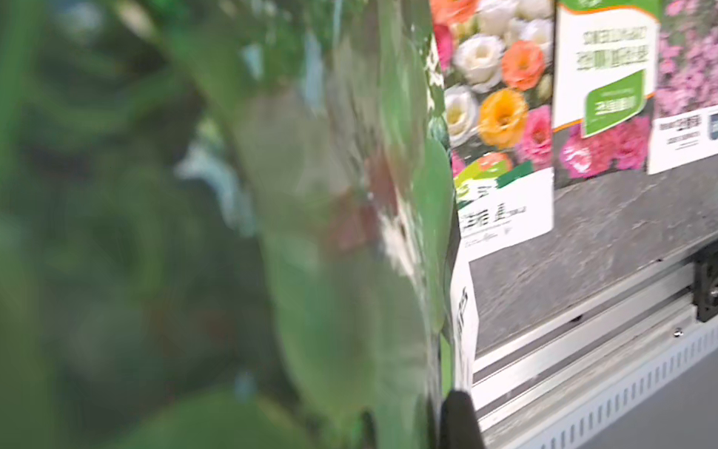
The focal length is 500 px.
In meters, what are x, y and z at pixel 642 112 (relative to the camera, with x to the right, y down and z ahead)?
(0.212, -0.078, 0.337)

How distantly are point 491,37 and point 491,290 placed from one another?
0.158 m

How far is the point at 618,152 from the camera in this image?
340mm

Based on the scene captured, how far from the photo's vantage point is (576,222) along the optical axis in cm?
35.2

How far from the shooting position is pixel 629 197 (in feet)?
1.211

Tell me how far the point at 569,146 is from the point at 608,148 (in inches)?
1.43

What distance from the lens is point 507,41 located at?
0.279 meters

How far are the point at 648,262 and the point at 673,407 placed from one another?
17.2 cm

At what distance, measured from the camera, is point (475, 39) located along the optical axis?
271 millimetres

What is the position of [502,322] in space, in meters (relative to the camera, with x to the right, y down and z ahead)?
(0.103, 0.063, 0.350)

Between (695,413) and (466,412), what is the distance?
55.2 cm

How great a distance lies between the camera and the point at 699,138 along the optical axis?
37.9 centimetres

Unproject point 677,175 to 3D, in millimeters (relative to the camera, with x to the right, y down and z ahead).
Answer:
(272, -38, 387)

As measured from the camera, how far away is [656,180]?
37.7 centimetres

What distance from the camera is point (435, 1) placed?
25.3 centimetres

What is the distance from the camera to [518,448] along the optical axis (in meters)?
0.394

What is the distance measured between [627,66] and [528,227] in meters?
0.130
